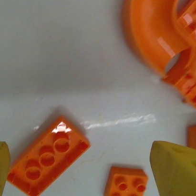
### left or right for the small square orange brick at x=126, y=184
Right

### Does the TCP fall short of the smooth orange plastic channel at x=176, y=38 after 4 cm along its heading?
Yes

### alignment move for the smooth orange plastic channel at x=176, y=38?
Right by 6.9 cm, up by 4.2 cm

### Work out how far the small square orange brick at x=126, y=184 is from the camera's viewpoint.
About 15.4 cm

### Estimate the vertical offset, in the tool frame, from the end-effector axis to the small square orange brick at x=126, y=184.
Down by 7.1 cm

